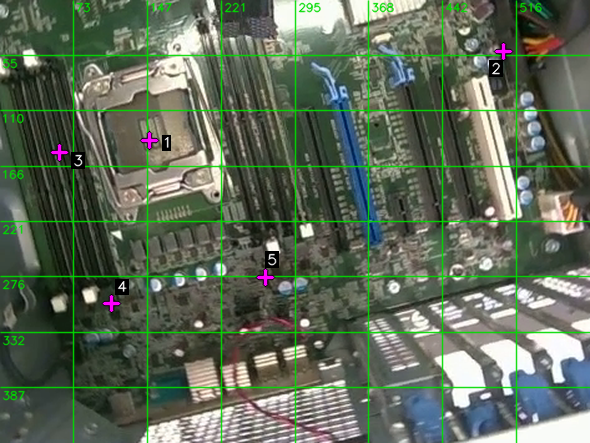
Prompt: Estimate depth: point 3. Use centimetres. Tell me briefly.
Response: Around 29.8 cm.

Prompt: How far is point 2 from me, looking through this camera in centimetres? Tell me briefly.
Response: I'd say 29.5 cm.

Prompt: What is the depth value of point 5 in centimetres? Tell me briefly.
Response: It's roughly 30.8 cm from the lens.

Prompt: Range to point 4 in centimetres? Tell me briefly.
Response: Looks like 30.8 cm.

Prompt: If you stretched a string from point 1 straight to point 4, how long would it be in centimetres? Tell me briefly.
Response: I get 10.6 cm.

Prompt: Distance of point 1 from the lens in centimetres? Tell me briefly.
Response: Roughly 30.0 cm.

